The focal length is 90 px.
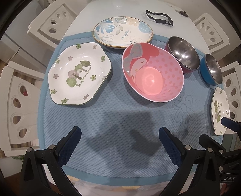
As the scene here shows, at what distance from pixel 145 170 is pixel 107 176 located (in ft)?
0.341

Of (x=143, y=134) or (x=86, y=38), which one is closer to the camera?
(x=143, y=134)

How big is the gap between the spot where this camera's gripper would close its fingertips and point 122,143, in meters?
0.100

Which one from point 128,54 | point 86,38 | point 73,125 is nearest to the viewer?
point 128,54

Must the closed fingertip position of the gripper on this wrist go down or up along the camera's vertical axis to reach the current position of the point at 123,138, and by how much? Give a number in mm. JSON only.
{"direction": "down", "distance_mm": 53}

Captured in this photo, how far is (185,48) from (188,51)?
0.014 m

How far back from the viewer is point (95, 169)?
18.8cm

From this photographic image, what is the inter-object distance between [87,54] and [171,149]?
0.953 feet

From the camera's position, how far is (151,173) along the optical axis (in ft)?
0.618

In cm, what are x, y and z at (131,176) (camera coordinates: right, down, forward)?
(3.1, 20.2, 18.7)

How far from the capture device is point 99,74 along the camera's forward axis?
0.229 meters

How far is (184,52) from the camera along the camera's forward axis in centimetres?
21.5

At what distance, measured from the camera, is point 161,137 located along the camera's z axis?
0.317 ft

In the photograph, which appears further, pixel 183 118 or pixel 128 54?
pixel 183 118

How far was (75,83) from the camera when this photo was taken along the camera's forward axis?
22.6 cm

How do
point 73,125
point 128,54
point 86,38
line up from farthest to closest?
1. point 86,38
2. point 73,125
3. point 128,54

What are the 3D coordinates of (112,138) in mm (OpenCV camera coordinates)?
(-17, 88, 207)

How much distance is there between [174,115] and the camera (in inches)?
8.70

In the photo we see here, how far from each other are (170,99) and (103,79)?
0.152m

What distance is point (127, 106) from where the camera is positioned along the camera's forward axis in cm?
22.2

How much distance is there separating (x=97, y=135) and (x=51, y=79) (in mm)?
215

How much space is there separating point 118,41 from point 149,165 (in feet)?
1.226

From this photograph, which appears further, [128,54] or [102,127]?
[102,127]

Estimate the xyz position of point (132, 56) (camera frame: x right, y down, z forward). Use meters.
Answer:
(0.030, -0.101, 0.193)

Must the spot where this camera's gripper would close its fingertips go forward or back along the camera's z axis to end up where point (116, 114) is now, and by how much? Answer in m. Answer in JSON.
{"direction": "forward", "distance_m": 0.087}

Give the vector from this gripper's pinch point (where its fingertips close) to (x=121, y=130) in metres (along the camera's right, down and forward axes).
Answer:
(0.004, 0.036, 0.080)

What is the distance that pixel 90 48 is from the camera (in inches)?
9.31
